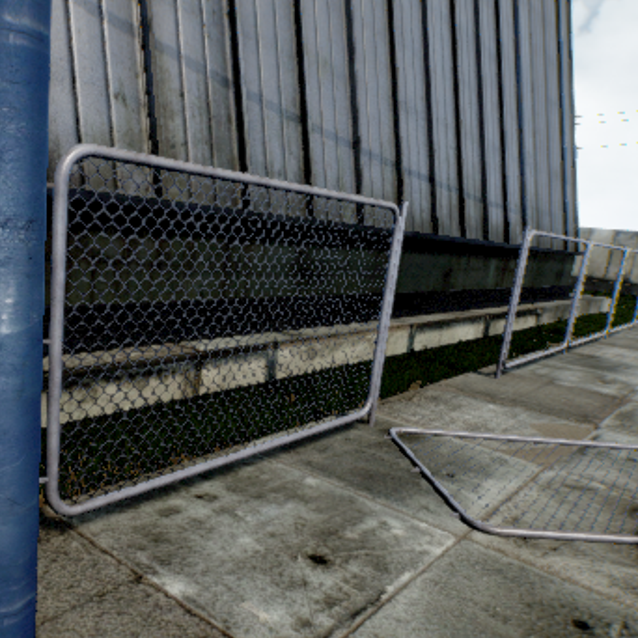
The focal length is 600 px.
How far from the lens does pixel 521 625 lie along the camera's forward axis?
314 cm

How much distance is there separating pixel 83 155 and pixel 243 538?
7.73 feet

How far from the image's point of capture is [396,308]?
11629mm

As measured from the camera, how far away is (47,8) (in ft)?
6.02

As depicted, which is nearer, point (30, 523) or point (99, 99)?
point (30, 523)

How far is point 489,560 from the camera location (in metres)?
3.76

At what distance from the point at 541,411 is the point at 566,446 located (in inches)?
57.1

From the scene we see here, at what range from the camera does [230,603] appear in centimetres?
288

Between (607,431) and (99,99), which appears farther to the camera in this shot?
(607,431)

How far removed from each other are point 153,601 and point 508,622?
1.82 metres

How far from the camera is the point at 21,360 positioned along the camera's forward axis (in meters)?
1.90

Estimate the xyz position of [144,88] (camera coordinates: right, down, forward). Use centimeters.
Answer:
(-193, -248, 645)

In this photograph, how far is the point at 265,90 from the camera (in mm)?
8234

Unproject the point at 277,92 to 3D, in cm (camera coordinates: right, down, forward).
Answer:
(-64, -309, 844)

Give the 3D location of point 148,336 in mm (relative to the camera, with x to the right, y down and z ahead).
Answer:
(-1933, 208, 6461)

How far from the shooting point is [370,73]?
420 inches

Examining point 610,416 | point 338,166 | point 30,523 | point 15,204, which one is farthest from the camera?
point 338,166

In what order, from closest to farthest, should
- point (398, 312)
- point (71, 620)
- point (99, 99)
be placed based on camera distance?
point (71, 620) → point (99, 99) → point (398, 312)

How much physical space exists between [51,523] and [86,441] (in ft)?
5.07

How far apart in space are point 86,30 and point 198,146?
1.72 m

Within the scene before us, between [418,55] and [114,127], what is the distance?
7973 mm

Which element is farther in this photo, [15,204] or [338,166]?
[338,166]

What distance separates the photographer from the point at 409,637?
2.88 metres
